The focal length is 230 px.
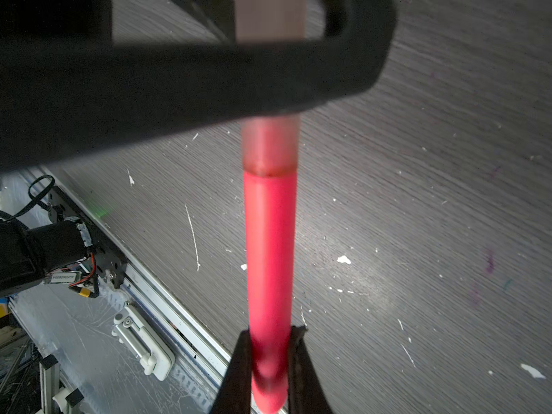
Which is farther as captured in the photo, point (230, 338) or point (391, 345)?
point (230, 338)

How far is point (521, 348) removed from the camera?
0.16 meters

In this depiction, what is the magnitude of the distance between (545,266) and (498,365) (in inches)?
2.96

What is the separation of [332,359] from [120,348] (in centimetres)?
39.2

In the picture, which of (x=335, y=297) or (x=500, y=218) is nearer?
(x=500, y=218)

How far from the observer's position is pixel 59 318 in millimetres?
511

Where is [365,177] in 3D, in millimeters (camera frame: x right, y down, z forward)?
(68, -21, 179)

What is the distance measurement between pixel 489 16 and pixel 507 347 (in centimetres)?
19.7

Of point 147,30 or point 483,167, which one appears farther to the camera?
point 147,30

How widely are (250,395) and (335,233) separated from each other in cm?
15.0

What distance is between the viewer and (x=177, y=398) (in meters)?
0.36

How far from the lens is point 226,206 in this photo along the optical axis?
243 mm

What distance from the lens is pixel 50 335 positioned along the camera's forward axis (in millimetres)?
566

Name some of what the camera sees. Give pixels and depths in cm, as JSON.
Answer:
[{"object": "red pen", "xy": [270, 251], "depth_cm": 6.4}]

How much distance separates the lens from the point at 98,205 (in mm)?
349

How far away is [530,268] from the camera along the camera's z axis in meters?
0.15

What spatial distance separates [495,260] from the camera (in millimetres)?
156

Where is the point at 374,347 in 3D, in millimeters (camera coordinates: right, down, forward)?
(87, 117, 206)
